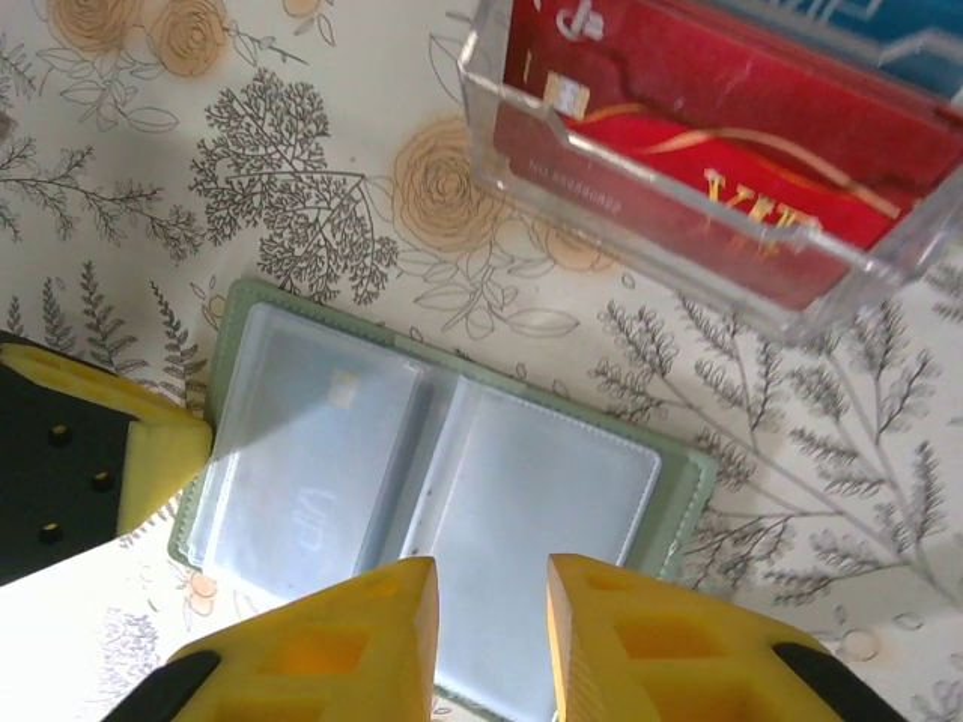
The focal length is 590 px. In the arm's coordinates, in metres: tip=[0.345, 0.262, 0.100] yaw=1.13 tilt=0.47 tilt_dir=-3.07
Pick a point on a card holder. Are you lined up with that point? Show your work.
Card holder: pixel (438, 498)
Spot straight below the gripper: (555, 473)
Error right in the picture ≈ -0.036 m
Error up in the picture ≈ -0.009 m
Picture right, in the arm's axes = (cos(yaw), sin(yaw)) = (cos(1.13), sin(1.13)) = (0.427, 0.904)
Picture up, in the arm's axes = (-sin(yaw), cos(yaw)) = (-0.904, 0.427)
Move = error right * picture right + error up * picture up = -0.036 * (0.427, 0.904) + (-0.009) * (-0.904, 0.427) = (-0.007, -0.036) m
Target = tip + move = (0.345, 0.262) + (-0.007, -0.036) = (0.338, 0.226) m
Distance to move = sqrt((-0.007)^2 + (-0.036)^2) = 0.037 m
Lined up (within 0.02 m)? 0.037 >= 0.02, so no
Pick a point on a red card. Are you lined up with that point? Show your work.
Red card: pixel (707, 127)
Spot straight below the gripper: (555, 473)
Error right in the picture ≈ 0.038 m
Error up in the picture ≈ 0.083 m
Picture right, in the arm's axes = (cos(yaw), sin(yaw)) = (cos(1.13), sin(1.13)) = (0.427, 0.904)
Picture up, in the arm's axes = (-sin(yaw), cos(yaw)) = (-0.904, 0.427)
Move = error right * picture right + error up * picture up = 0.038 * (0.427, 0.904) + 0.083 * (-0.904, 0.427) = (-0.059, 0.070) m
Target = tip + move = (0.345, 0.262) + (-0.059, 0.070) = (0.286, 0.332) m
Distance to move = sqrt((-0.059)^2 + 0.070^2) = 0.092 m
Lined up (within 0.02 m)? 0.092 >= 0.02, so no
